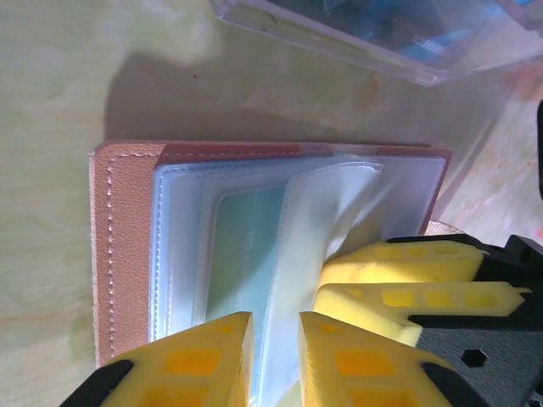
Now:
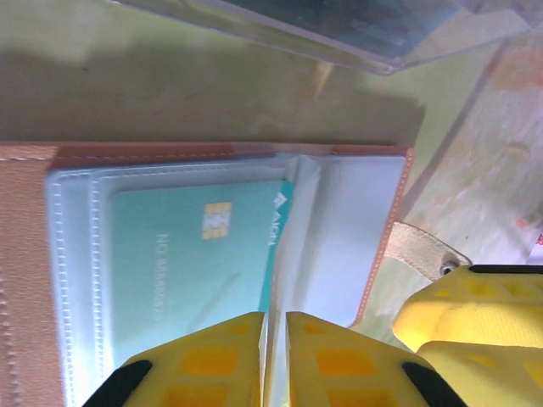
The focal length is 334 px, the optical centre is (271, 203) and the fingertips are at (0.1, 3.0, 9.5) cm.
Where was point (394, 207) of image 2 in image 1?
[430, 206]
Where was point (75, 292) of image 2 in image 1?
[164, 275]
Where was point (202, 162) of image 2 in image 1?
[274, 160]
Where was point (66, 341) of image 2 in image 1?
[154, 320]
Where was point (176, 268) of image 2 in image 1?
[256, 264]
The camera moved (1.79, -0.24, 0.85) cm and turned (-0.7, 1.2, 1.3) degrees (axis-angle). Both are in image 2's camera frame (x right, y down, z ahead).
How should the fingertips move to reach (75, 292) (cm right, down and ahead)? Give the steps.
Same point in image 1: (164, 275)
Lens distortion: small
Corrected for the turn = (164, 275) rotated by (0.7, -1.2, -1.3) degrees = (158, 274)
Disparity in x = 158 − 75 = 83 px
Pixels from centre = 158 − 271 = -113 px
Depth = (focal length × move right − pixels from centre × move ahead) ÷ disparity = (334 × 1.79 − (-113) × 0.85) ÷ 83 = (597.86 − (-96.05)) ÷ 83 = 693.91 ÷ 83 = 8.4 cm
Right of the camera = (x − centre x) × depth ÷ focal length = (75 − 271) × 8.4 ÷ 334 = -4.9 cm
Down from the camera = (y − centre y) × depth ÷ focal length = (292 − 203) × 8.4 ÷ 334 = 2.2 cm
From the fingertips = (right, down, depth) − fingertips = (-4.9, 2.2, 8.4) − (0.1, 3.0, 9.5) = (-5.0, -0.8, -1.1) cm
Is that point where the fingertips would close? no
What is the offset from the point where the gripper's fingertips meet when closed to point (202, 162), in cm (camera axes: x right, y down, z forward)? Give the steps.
Same point in image 1: (274, 160)
Lens distortion: small
Corrected for the turn = (274, 160) rotated by (0.7, -1.2, -1.3) degrees = (266, 156)
Disparity in x = 266 − 202 = 64 px
Pixels from centre = 266 − 271 = -5 px
Depth = (focal length × move right − pixels from centre × move ahead) ÷ disparity = (334 × 1.79 − (-5) × 0.85) ÷ 64 = (597.86 − (-4.25)) ÷ 64 = 602.11 ÷ 64 = 9.4 cm
Right of the camera = (x − centre x) × depth ÷ focal length = (202 − 271) × 9.4 ÷ 334 = -1.9 cm
Down from the camera = (y − centre y) × depth ÷ focal length = (162 − 203) × 9.4 ÷ 334 = -1.2 cm
From the fingertips = (right, down, depth) − fingertips = (-1.9, -1.2, 9.4) − (0.1, 3.0, 9.5) = (-2.0, -4.2, -0.1) cm
Is that point where the fingertips would close? no
